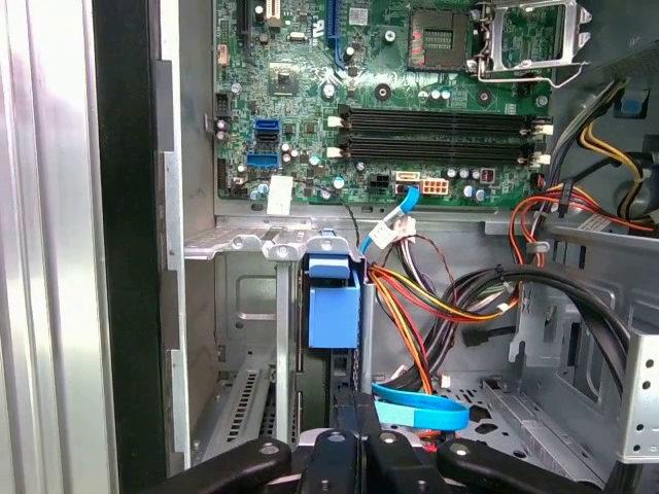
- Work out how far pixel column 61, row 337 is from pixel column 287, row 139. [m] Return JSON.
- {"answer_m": 0.245}
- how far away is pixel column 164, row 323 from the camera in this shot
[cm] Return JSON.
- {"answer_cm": 15.7}
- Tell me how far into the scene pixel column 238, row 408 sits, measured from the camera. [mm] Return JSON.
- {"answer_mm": 262}
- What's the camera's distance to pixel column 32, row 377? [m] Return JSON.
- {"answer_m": 0.333}
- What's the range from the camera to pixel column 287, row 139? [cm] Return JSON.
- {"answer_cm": 29.5}
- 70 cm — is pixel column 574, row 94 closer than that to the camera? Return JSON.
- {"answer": true}
